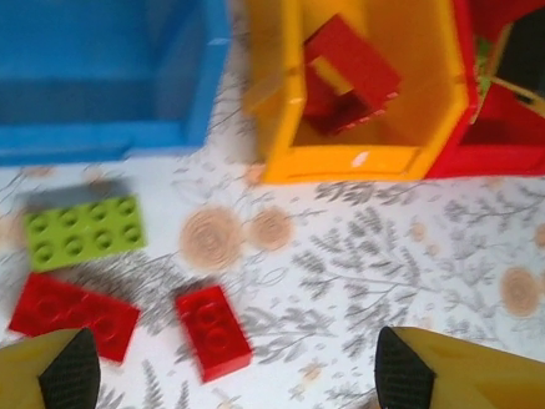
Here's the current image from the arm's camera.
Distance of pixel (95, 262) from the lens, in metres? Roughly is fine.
Depth: 0.28 m.
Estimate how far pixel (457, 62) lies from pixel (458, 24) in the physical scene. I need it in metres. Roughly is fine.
Around 0.03 m, point to point.
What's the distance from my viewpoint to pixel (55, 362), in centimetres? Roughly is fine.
7 cm from the camera.
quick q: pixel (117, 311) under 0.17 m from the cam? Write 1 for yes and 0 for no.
0
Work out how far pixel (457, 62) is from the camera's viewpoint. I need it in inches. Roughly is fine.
Estimated at 12 in.
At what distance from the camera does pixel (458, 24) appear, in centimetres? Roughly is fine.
31 cm.
